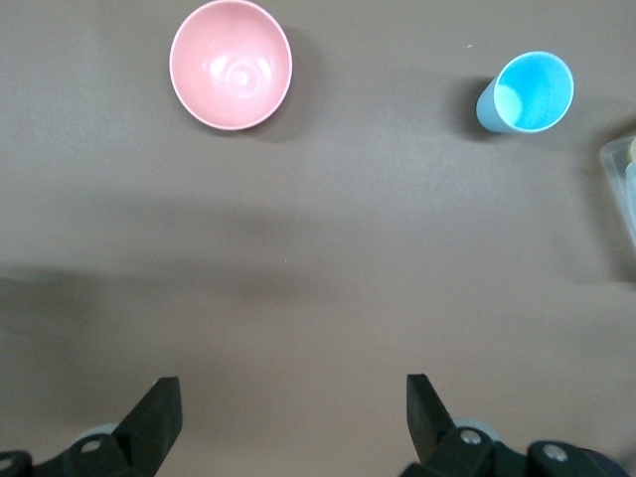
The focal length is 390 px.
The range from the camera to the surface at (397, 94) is 45.6 centimeters.
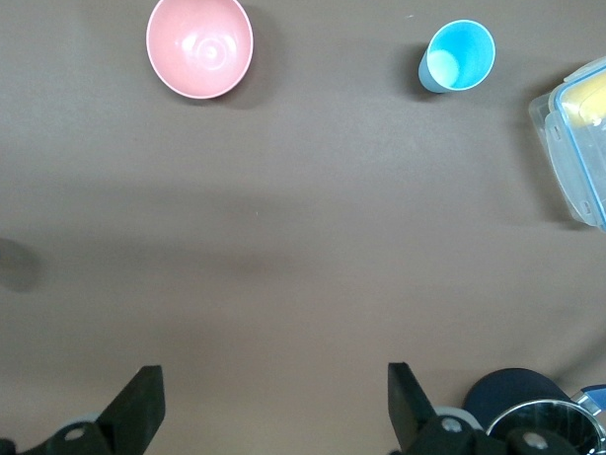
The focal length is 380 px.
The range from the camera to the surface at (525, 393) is 51.7 centimeters.
